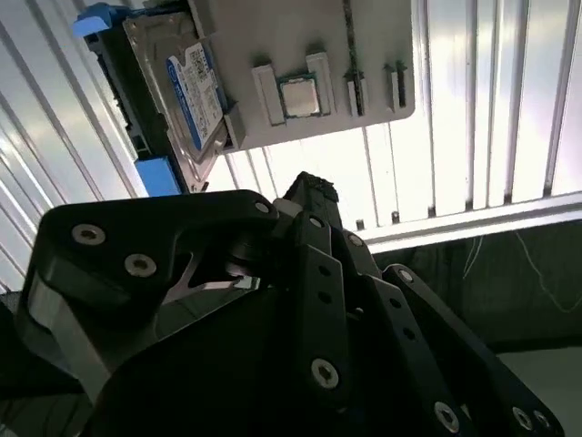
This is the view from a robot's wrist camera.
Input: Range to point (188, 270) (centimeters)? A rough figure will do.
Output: 10 centimeters or so.
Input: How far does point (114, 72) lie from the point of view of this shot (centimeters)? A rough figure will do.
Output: Maybe 18 centimeters.
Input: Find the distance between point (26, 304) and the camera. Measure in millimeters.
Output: 79 millimeters from the camera.
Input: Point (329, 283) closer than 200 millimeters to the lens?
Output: Yep
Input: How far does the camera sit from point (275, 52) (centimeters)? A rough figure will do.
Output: I'd say 31 centimeters.
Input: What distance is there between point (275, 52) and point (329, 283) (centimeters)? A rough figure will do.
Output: Around 27 centimeters.
